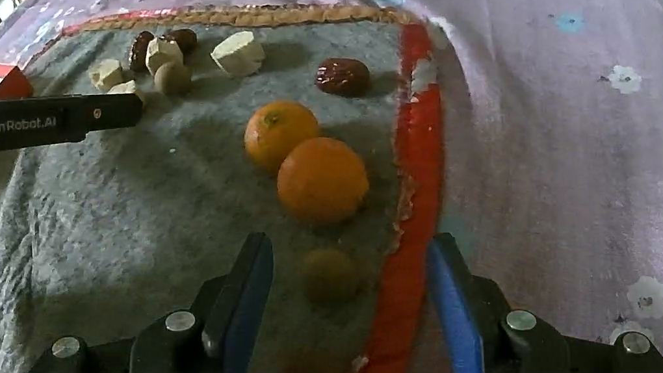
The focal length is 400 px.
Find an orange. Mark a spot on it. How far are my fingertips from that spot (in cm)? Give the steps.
Where the fingertips would meet: at (346, 253), depth ≈ 12.9 cm
Orange: at (323, 180), depth ≈ 14.4 cm
Ahead = object depth - fingertip depth = 14.4 - 12.9 = 1.5 cm
Right of the fingertips ≈ -0.8 cm
Down from the fingertips ≈ -2.3 cm
Total distance = √(ahead² + right² + down²) = √(1.5² + (-0.8)² + (-2.3)²) = 2.9 cm
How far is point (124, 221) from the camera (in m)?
0.181
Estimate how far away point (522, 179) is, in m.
0.161
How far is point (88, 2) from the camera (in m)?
0.396
